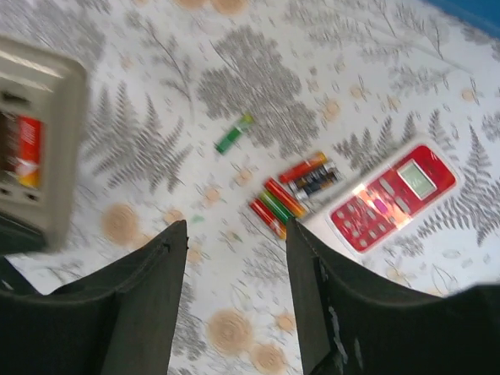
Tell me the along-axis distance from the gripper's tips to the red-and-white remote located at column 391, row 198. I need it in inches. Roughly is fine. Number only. 3
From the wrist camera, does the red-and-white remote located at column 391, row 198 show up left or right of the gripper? right
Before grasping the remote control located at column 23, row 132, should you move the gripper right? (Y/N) N
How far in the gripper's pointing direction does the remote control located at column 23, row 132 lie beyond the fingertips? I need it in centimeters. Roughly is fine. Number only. 3
